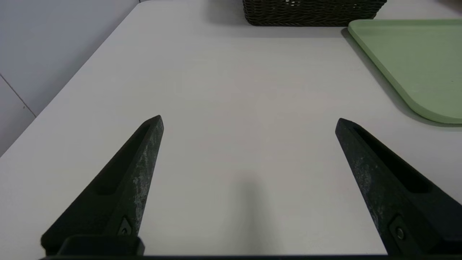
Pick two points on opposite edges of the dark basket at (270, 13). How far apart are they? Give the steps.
True size ≈ 23.4 cm
Opposite edges: (245, 13), (376, 13)
Size in pixels = 376 − 245 = 131 px
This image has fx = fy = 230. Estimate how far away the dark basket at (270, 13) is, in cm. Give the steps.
Distance from the camera = focal length × true size / size in pixels = 230 × 23.4 / 131 = 41.1 cm
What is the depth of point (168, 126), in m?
0.25
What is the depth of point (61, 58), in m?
0.32
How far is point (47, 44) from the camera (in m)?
0.29
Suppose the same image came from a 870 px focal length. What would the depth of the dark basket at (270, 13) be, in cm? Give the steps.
Distance from the camera = focal length × true size / size in pixels = 870 × 23.4 / 131 = 155.4 cm
